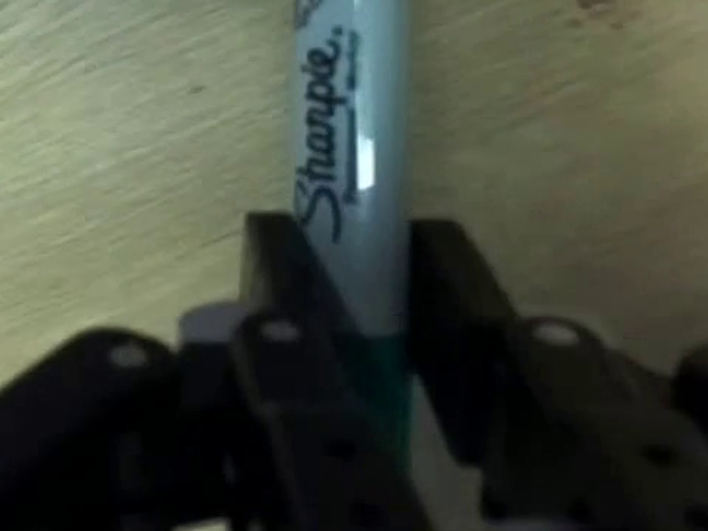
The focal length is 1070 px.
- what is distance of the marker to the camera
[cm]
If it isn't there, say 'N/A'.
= 16.7
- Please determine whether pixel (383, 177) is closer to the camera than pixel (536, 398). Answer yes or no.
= No.
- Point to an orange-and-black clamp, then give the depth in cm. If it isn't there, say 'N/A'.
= N/A
